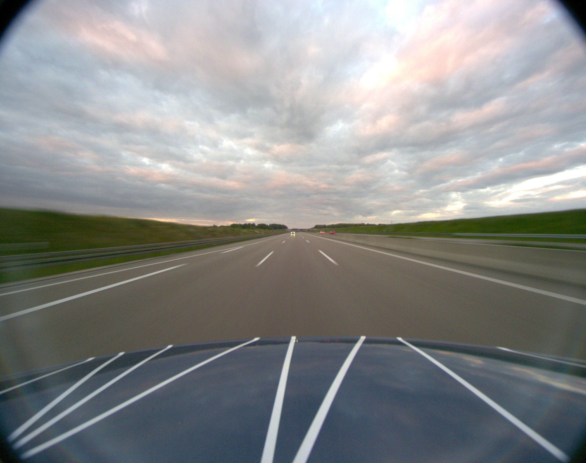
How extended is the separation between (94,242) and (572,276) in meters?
21.7

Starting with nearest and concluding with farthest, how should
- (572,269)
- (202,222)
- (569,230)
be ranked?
(572,269) < (569,230) < (202,222)

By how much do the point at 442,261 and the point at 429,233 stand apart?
112ft

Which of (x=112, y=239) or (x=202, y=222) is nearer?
(x=112, y=239)

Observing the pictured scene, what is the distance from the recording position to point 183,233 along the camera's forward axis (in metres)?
26.1

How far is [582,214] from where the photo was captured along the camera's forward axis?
22.9m

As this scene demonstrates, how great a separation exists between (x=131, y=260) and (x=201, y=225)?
23060mm

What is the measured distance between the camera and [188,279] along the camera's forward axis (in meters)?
7.50

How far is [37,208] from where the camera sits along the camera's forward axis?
13.6 metres

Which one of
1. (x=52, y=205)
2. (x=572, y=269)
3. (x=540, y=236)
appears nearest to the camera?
(x=572, y=269)

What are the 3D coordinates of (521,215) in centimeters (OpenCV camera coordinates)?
(3291, -262, 2982)

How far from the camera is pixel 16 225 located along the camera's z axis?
36.5ft

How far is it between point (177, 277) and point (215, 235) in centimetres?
2782

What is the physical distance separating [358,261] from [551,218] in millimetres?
31822

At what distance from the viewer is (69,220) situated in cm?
1430

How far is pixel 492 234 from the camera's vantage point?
29.8 m

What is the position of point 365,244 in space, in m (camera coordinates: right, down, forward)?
(6.79, 1.00, 19.74)

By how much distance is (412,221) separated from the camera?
59570 millimetres

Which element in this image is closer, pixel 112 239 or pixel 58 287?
pixel 58 287

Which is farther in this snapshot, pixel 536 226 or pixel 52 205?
pixel 536 226

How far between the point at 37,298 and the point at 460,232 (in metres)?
46.5

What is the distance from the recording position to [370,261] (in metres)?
10.7

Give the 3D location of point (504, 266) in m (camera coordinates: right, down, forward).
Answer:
(6.72, 1.03, 6.58)
